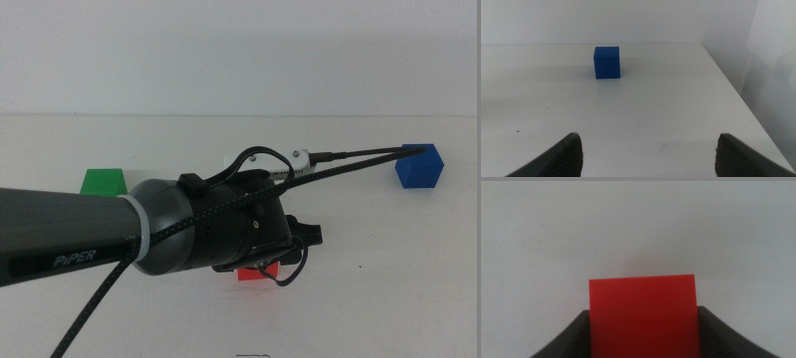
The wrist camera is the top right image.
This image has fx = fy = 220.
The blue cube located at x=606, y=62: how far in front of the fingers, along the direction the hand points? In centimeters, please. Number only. 34
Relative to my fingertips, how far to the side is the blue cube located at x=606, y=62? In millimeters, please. 72 left
